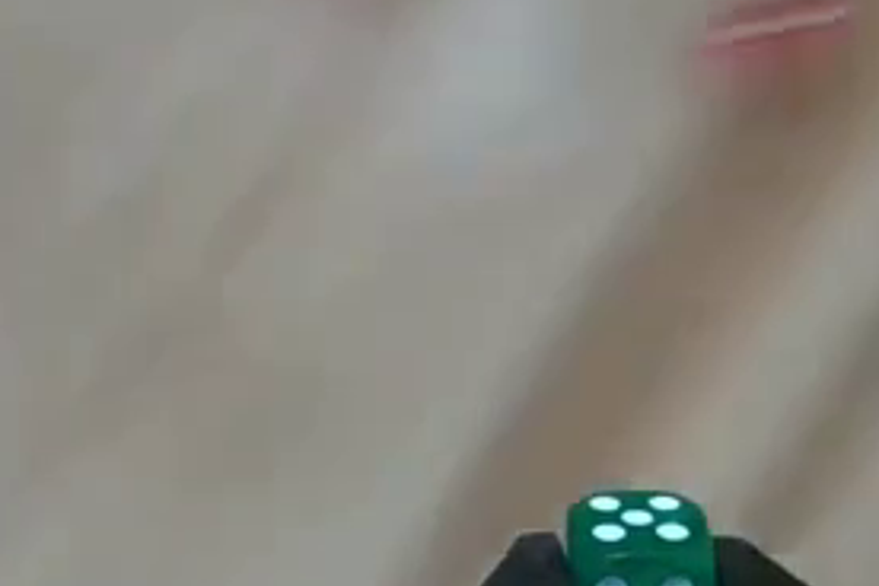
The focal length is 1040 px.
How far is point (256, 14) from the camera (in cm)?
20.2
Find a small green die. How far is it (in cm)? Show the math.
Position in the image: (638, 539)
Opposite edges: (574, 581), (714, 581)
Apparent size = 714 - 574 = 140 px
Real size ≈ 1.3 cm
Depth = focal length · real size / apparent size = 1040 · 1.3 / 140 = 9.7 cm
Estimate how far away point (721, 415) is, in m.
0.252
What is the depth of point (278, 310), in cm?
21.1
